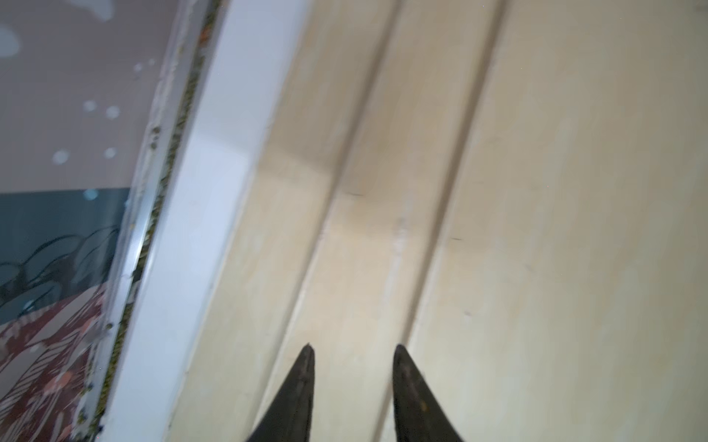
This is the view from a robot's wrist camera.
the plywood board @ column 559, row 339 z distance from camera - 16.8 cm.
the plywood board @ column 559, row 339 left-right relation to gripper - Right.
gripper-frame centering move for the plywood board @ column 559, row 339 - Right: 14.0 cm and down: 5.8 cm.
